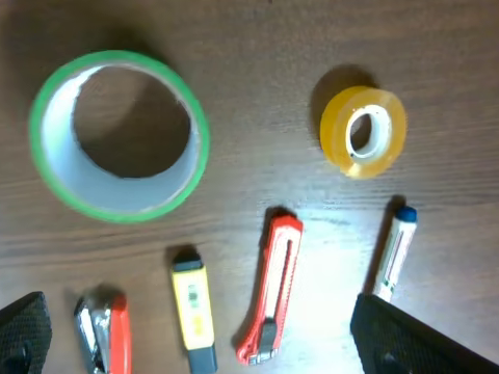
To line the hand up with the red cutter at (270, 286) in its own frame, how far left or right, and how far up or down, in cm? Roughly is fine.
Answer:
Move 5cm to the right and 11cm down.
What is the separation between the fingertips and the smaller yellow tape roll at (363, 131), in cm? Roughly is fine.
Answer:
Close to 19cm.
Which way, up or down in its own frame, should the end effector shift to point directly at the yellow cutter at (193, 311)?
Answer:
Move the gripper down.
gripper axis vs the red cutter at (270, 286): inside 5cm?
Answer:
No
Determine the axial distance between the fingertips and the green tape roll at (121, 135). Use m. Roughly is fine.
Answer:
0.14m ahead.
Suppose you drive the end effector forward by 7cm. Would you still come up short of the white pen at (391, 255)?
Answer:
Yes
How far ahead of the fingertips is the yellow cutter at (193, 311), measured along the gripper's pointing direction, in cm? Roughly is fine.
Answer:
Roughly 13cm ahead of the tips.
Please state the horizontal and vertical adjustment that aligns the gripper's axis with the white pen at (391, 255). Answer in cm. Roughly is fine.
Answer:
It's 15cm to the right and 9cm down in the gripper's frame.
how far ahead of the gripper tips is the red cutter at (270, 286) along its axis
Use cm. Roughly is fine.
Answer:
About 14cm, forward only.
